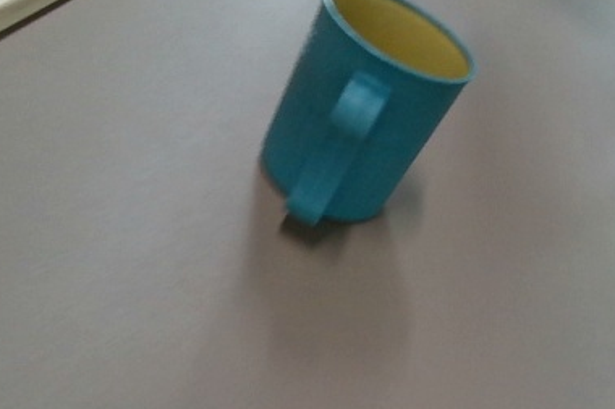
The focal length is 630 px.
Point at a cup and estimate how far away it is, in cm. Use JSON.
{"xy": [381, 71], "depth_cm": 27.1}
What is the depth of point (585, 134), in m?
0.60
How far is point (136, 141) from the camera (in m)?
0.30
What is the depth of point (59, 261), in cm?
23.6
